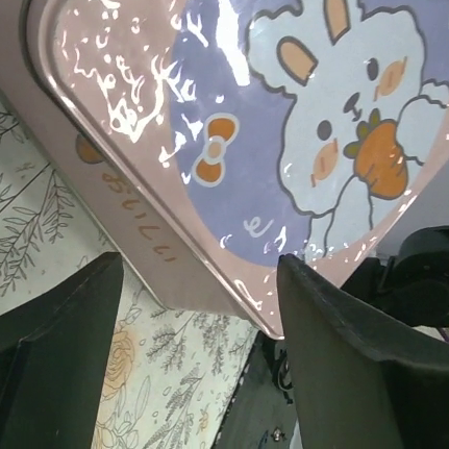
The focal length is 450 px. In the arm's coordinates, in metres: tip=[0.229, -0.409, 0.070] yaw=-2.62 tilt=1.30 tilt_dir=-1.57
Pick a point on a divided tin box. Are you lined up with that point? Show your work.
Divided tin box: pixel (245, 89)
Spot straight below the gripper: (68, 259)
Error right in the image ≈ -0.001 m
Error up in the image ≈ 0.056 m
Image right, in the arm's axes = (cos(yaw), sin(yaw)) = (cos(-2.62), sin(-2.62)) = (-0.867, -0.498)
Image up, in the arm's axes = (-sin(yaw), cos(yaw)) = (0.498, -0.867)
Move = error right * image right + error up * image up = -0.001 * (-0.867, -0.498) + 0.056 * (0.498, -0.867) = (0.029, -0.048) m
New position = tip + move = (0.229, -0.409) + (0.029, -0.048) = (0.258, -0.457) m
Distance to move = sqrt(0.029^2 + (-0.048)^2) = 0.056 m
Lined up (within 0.02 m)? 0.056 >= 0.02, so no
